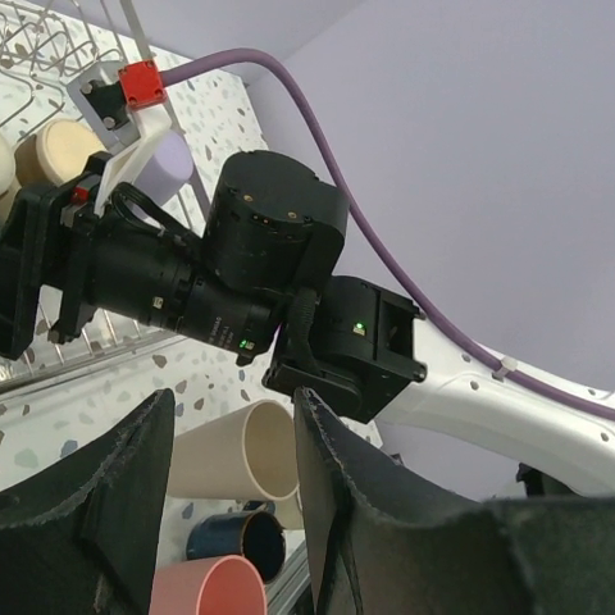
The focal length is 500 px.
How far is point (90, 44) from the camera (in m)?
0.607
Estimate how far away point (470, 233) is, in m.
0.772
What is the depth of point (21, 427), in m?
0.399
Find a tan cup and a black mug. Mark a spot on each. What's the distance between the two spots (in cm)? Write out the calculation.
Tan cup: at (238, 455), depth ≈ 41.1 cm
Black mug: at (247, 534), depth ≈ 47.0 cm
Offset across the image ≈ 9.3 cm
Depth offset = 47.0 - 41.1 = 5.9 cm
Total distance = √(offset across the image² + depth offset²) = √(9.3² + 5.9²) = 11.0 cm
